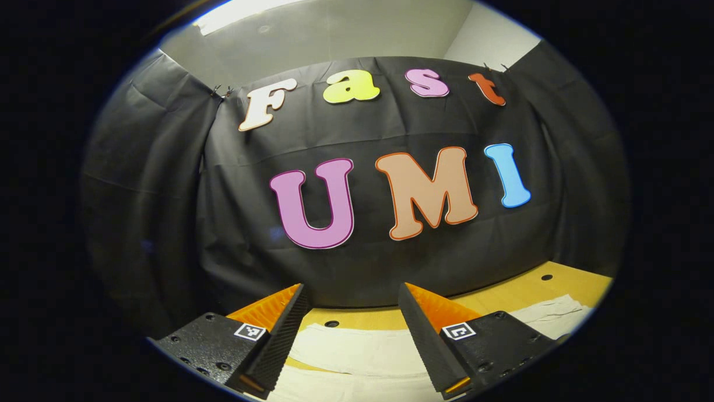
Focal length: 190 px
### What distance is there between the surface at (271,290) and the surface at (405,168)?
29.6 inches

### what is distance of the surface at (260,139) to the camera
26.0 inches

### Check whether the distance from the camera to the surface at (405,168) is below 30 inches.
yes

